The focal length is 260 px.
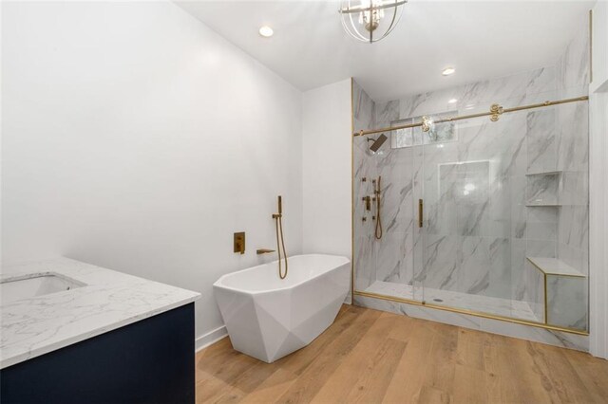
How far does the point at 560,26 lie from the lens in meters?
2.13

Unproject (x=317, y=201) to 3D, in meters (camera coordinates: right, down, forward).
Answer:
(0.17, -0.01, 3.16)

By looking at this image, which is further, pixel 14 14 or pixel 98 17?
pixel 98 17

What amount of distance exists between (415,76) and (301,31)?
4.89 ft

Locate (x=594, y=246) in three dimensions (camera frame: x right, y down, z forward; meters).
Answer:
(2.14, 0.33, 1.92)

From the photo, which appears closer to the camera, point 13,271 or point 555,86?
point 13,271

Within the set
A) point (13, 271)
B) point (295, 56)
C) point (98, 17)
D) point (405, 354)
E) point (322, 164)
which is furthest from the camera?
point (322, 164)

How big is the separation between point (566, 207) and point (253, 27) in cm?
315

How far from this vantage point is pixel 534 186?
8.30ft

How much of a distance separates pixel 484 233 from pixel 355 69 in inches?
84.2

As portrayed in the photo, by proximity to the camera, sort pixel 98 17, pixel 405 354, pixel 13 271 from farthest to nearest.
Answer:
pixel 405 354, pixel 98 17, pixel 13 271

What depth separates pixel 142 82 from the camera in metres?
1.70

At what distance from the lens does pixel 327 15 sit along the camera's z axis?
78.0 inches

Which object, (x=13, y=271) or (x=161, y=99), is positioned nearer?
(x=13, y=271)

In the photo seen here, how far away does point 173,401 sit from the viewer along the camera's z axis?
77 cm

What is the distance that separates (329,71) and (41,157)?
2.49 meters

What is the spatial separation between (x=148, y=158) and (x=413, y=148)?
101 inches

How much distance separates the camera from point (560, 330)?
6.72 ft

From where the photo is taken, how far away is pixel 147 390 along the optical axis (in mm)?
710

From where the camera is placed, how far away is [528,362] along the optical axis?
184cm

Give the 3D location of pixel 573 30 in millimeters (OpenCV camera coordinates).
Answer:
(2264, -1442, 2191)

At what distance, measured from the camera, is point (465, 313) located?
7.83 feet

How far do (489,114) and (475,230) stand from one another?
1137 millimetres
